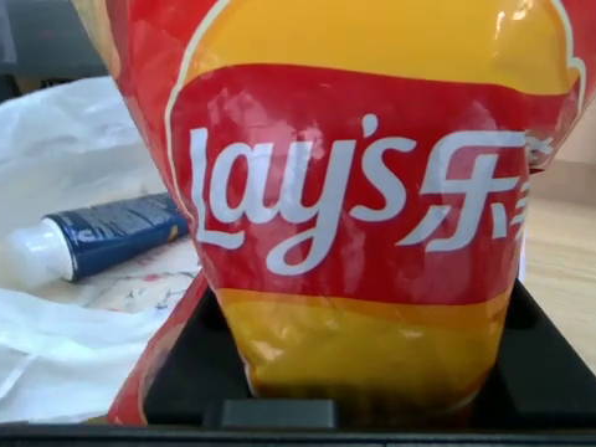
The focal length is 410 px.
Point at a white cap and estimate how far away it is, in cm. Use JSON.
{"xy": [37, 242], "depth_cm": 30.5}
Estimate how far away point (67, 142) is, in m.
0.338
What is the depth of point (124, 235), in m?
0.337
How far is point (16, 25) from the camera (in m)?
0.614
